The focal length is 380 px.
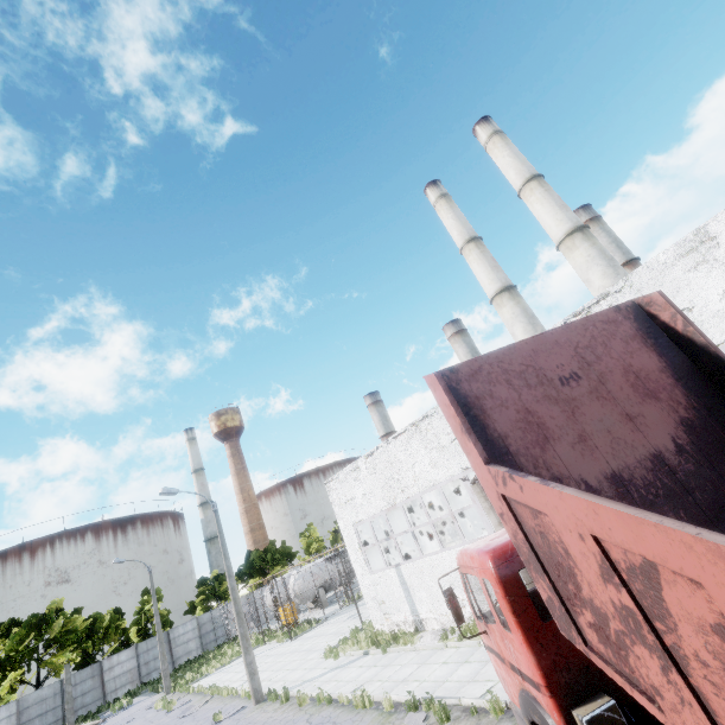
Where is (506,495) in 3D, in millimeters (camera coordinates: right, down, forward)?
(1275, 1184, 3358)

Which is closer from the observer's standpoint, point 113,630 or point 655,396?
point 655,396

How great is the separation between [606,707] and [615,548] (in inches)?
136

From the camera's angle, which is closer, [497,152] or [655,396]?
[655,396]

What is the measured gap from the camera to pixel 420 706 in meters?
10.3

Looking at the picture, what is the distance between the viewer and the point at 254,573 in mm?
51342

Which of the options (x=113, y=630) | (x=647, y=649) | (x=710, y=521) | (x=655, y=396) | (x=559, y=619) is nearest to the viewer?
(x=647, y=649)

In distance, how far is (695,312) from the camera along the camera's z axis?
9.69 m

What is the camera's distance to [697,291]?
9657 mm

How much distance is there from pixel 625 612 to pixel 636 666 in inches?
19.0

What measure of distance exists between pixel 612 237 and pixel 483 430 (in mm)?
81935

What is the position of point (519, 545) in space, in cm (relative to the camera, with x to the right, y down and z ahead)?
(143, 167, 345)

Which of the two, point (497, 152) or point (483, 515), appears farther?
point (497, 152)

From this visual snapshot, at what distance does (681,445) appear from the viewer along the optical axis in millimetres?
3986

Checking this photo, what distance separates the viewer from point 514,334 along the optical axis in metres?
33.0

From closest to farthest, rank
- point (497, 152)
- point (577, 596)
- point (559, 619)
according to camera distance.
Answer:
point (577, 596), point (559, 619), point (497, 152)

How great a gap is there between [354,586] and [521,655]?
43362 millimetres

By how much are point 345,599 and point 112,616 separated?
30.1m

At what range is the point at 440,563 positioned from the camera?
15.9 m

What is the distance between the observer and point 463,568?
20.1ft

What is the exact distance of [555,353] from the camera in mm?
4544

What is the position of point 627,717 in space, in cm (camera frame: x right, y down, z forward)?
(301, 405, 429)

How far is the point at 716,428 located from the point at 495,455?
96.4 inches
